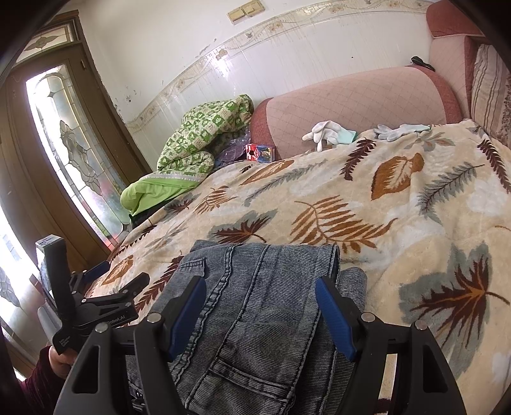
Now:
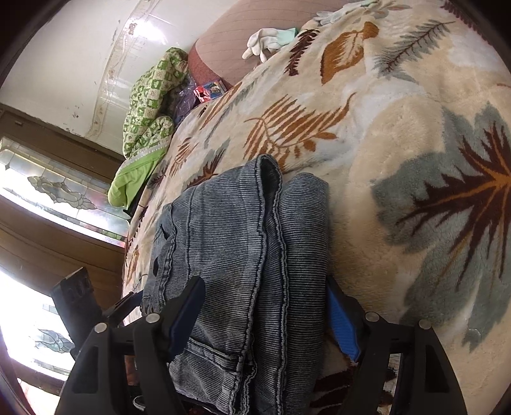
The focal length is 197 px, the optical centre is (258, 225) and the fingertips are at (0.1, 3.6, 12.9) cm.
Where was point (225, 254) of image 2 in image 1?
[284, 308]
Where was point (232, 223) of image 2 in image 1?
[296, 286]
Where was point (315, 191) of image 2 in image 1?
[363, 282]
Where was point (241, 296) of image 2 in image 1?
[297, 341]
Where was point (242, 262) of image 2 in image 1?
[297, 318]
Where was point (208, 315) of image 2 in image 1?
[264, 351]
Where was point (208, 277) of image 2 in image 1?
[266, 322]
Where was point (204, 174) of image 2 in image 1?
[243, 229]
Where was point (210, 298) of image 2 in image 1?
[267, 338]
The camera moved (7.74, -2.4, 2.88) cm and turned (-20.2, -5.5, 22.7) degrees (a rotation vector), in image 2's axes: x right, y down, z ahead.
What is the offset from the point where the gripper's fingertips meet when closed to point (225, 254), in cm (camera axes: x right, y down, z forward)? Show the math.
Match in image 1: (284, 308)
Lens distortion: small
Without the rotation = (284, 308) rotated by (20.2, 5.5, -22.7) degrees = (316, 218)
Parallax in x = 316 - 225 = 91 px
Pixels from centre = 316 - 258 = 58 px
Depth = (focal length × move right - pixels from centre × move ahead) / parallax = (197 × 7.74 - 58 × 2.88) / 91 = (1524.78 - 167.04) / 91 = 1357.74 / 91 = 14.9 cm
Right of the camera = (x - centre x) × depth / focal length = (225 - 258) × 14.9 / 197 = -2.5 cm
Down from the camera = (y - centre y) × depth / focal length = (254 - 225) × 14.9 / 197 = 2.2 cm
From the fingertips = (right, down, depth) - fingertips = (-2.5, 2.2, 14.9) - (0.1, 3.6, 12.9) = (-2.6, -1.4, 2.0) cm
Between the fingers? no
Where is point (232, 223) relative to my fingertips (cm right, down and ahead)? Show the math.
Match in image 1: (296, 286)
Lens distortion: small
Without the rotation = (296, 286) rotated by (20.2, 5.5, -22.7) degrees = (321, 194)
Parallax in x = 321 - 232 = 89 px
Pixels from centre = 321 - 258 = 63 px
Depth = (focal length × move right - pixels from centre × move ahead) / parallax = (197 × 7.74 - 63 × 2.88) / 89 = (1524.78 - 181.44) / 89 = 1343.34 / 89 = 15.1 cm
Right of the camera = (x - centre x) × depth / focal length = (232 - 258) × 15.1 / 197 = -2.0 cm
Down from the camera = (y - centre y) × depth / focal length = (223 - 225) × 15.1 / 197 = -0.2 cm
From the fingertips = (right, down, depth) - fingertips = (-2.0, -0.2, 15.1) - (0.1, 3.6, 12.9) = (-2.1, -3.8, 2.2) cm
Between the fingers? no
